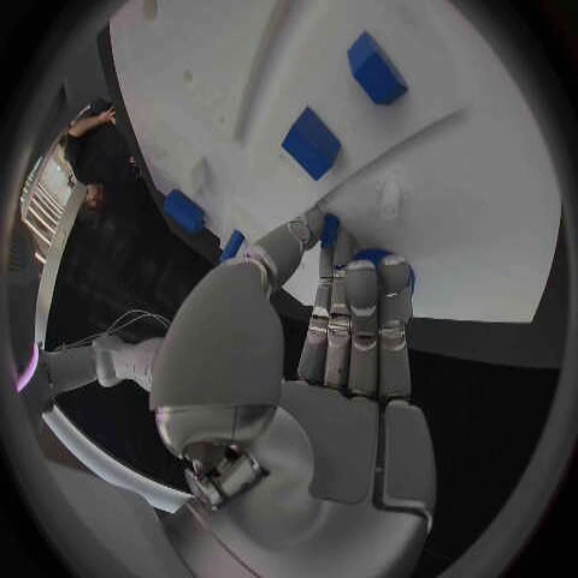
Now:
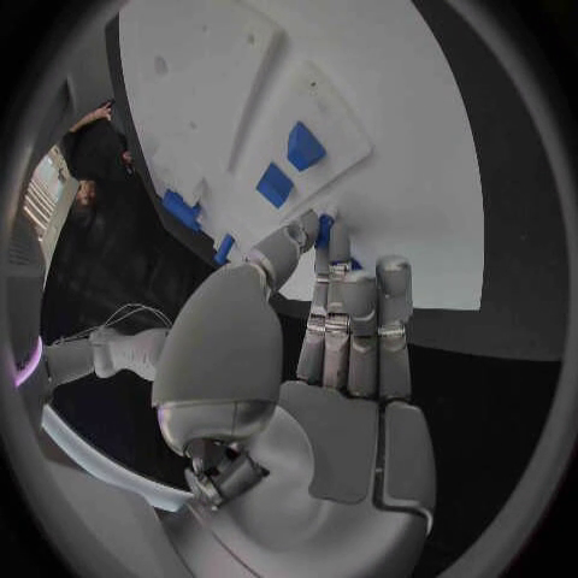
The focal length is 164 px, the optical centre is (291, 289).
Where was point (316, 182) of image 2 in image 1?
[376, 143]
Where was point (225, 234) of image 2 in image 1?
[233, 230]
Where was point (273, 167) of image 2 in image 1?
[310, 116]
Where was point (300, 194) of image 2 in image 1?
[348, 163]
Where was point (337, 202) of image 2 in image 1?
[402, 178]
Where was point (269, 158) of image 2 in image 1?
[300, 104]
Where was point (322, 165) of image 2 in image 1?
[397, 110]
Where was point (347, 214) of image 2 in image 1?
[413, 198]
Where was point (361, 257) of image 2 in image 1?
[417, 259]
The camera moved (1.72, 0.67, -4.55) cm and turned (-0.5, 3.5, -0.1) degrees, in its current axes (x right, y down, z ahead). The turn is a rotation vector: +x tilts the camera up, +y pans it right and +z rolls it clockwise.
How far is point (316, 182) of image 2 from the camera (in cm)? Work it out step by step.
In image 1: (376, 143)
Lens distortion: too large to triangulate
Depth ≈ 9.8 cm
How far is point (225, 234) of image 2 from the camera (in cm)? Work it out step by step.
In image 1: (233, 230)
Lens distortion: too large to triangulate
Depth ≈ 22.5 cm
